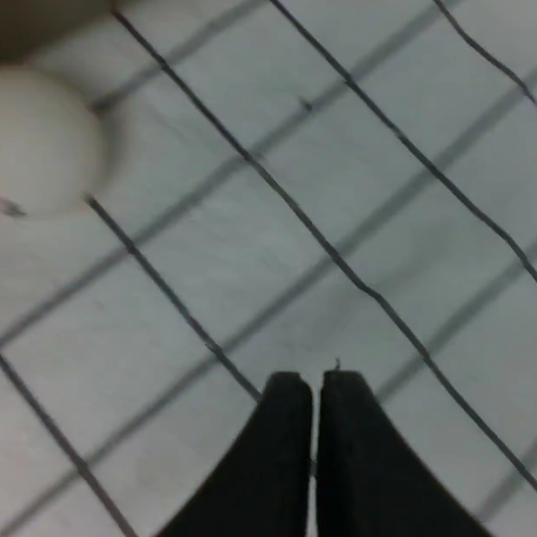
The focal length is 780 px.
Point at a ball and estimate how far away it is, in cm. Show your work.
Location: (29, 142)
Edges: (29, 66), (29, 218)
Size in pixels = 218 - 66 = 152 px
Real size: about 4.4 cm
Depth = focal length * real size / size in pixels = 780 * 4.4 / 152 = 22.6 cm
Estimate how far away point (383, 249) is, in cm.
27.2
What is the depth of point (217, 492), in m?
0.08
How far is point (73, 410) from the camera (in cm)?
23.5
